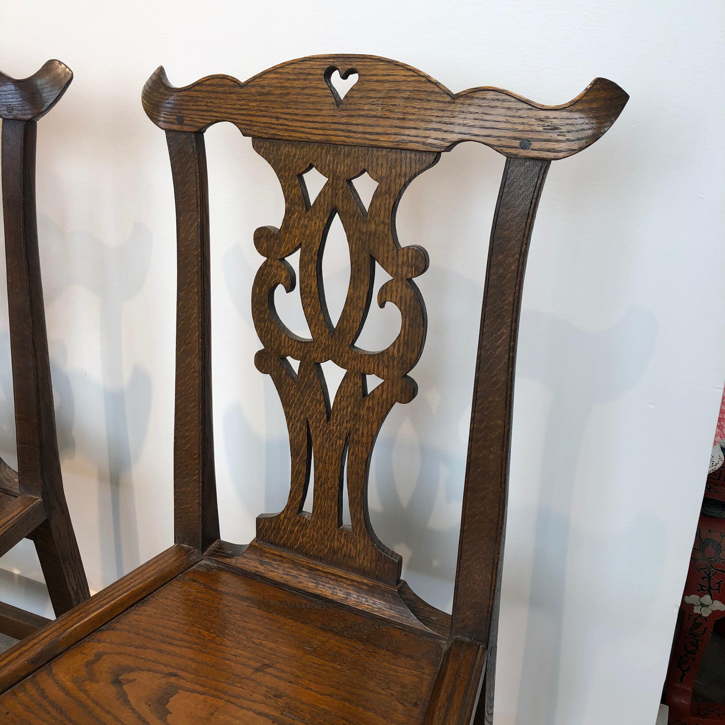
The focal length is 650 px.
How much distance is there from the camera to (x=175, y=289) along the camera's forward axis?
105 cm

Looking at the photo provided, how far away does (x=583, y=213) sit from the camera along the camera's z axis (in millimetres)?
759

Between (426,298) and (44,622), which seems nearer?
(426,298)

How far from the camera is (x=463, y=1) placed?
74 cm

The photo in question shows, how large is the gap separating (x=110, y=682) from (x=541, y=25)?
81 centimetres

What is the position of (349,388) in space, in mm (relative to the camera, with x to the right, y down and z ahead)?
(-14, 28, 690)

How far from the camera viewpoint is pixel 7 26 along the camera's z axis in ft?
3.38

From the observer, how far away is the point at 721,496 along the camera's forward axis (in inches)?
42.4

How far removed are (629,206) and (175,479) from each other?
63cm

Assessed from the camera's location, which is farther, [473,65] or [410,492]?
[410,492]

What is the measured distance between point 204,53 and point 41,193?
417 millimetres

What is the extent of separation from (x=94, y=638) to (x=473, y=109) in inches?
25.3

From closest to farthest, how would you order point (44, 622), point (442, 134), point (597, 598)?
point (442, 134)
point (597, 598)
point (44, 622)

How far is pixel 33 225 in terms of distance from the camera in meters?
0.86

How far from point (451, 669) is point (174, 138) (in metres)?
0.63

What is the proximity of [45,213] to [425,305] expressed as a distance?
0.71m

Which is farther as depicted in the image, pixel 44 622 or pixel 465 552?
pixel 44 622

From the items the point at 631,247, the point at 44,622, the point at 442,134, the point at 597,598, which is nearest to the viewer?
the point at 442,134

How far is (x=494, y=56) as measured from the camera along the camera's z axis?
2.44 ft

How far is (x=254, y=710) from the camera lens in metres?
0.60

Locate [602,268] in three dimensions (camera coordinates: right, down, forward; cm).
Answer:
(28, -11, 77)

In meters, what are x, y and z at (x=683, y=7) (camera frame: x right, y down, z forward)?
(0.32, -0.36, 0.66)

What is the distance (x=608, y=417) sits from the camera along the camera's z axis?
81 centimetres
